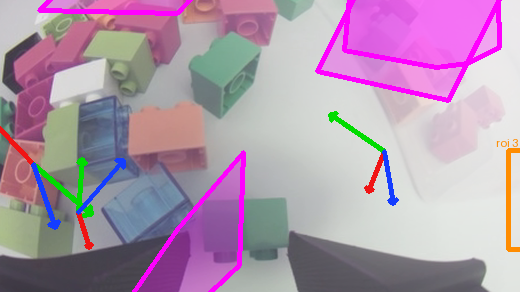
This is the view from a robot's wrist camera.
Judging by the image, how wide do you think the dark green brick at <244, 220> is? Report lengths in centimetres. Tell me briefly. 2.2cm or so.
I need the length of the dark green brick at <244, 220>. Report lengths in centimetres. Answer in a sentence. It measures roughly 3.7cm.
